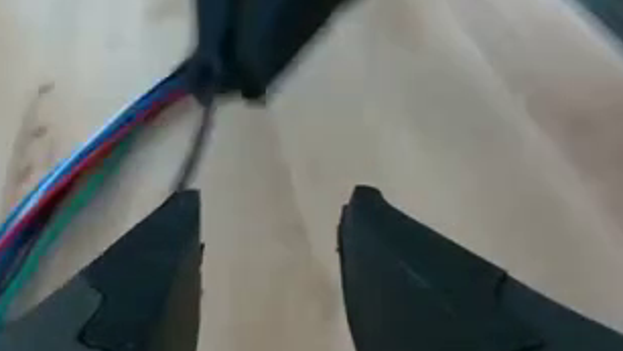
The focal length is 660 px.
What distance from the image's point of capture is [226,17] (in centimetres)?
12.5

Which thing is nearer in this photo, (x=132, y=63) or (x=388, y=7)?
(x=132, y=63)

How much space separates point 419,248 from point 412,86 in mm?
175

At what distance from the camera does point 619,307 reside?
0.190 metres

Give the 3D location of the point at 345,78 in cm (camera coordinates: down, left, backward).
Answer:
(-3.8, -1.3, -25.8)

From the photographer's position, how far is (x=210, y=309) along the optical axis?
183 millimetres

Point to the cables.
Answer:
(61, 193)

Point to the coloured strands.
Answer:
(90,159)

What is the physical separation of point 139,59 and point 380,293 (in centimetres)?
20.2

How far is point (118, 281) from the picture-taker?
0.071 m

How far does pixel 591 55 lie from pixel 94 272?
0.806 feet

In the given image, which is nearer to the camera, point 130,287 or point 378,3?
point 130,287

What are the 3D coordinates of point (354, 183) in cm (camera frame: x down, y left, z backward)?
(0.2, -1.3, -21.8)

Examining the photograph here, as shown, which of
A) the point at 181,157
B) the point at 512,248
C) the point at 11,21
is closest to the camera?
the point at 512,248

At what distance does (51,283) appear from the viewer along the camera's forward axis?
0.606 ft

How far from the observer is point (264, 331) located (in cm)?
17.9

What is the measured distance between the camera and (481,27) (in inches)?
11.22

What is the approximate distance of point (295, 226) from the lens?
0.204 metres

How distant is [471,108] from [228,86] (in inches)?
5.56
